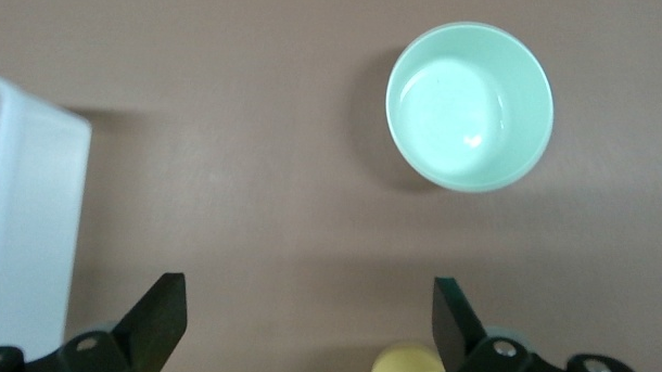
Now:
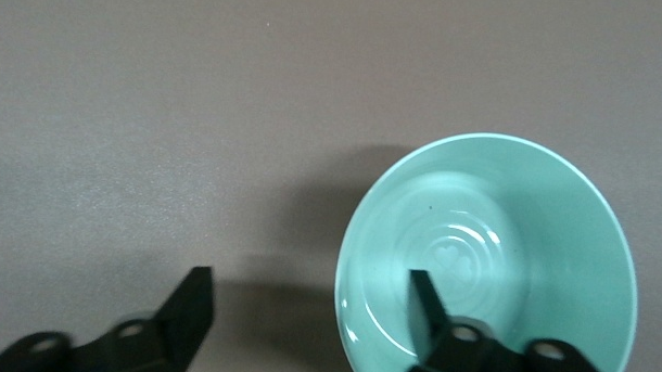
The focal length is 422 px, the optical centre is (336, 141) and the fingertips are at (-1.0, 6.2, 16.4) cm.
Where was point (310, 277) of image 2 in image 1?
[370, 124]
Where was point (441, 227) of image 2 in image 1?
[445, 91]
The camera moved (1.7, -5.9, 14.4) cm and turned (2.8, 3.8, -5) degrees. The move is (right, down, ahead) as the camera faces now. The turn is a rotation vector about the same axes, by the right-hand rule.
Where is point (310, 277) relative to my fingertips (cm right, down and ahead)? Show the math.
Match in image 1: (370, 124)
Lens distortion: small
Corrected for the turn = (370, 124) rotated by (-2.8, -3.8, 5) degrees = (342, 146)
Shift in y = 146 - 277 = -131 px
Pixels from centre = 146 - 141 = 5 px
Depth = (focal length × move down - pixels from centre × move ahead) / shift = (422 × (-5.9) - 5 × 14.4) / (-131) = (-2489.8 - 72) / (-131) = -2561.8 / (-131) = 19.6 cm
Right of the camera = (x - centre x) × depth / focal length = (310 - 336) × 19.6 / 422 = -1.2 cm
Down from the camera = (y - centre y) × depth / focal length = (277 - 141) × 19.6 / 422 = 6.3 cm
Offset = (right, down, depth) - fingertips = (-1.2, 6.3, 19.6) - (-1.0, 6.2, 16.4) = (-0.2, 0.1, 3.2) cm
Would closing now pinch that exact spot? no
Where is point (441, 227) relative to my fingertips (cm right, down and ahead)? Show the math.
Match in image 1: (445, 91)
Lens distortion: small
Corrected for the turn = (445, 91) rotated by (-2.8, -3.8, 5) degrees = (418, 121)
Shift in y = 121 - 227 = -106 px
Pixels from centre = 121 - 141 = -20 px
Depth = (focal length × move down - pixels from centre × move ahead) / shift = (422 × (-5.9) - (-20) × 14.4) / (-106) = (-2489.8 - (-288)) / (-106) = -2201.8 / (-106) = 20.8 cm
Right of the camera = (x - centre x) × depth / focal length = (441 - 336) × 20.8 / 422 = 5.2 cm
Down from the camera = (y - centre y) × depth / focal length = (227 - 141) × 20.8 / 422 = 4.2 cm
Offset = (right, down, depth) - fingertips = (5.2, 4.2, 20.8) - (-1.0, 6.2, 16.4) = (6.2, -2.0, 4.4) cm
Would closing now pinch that exact spot? no
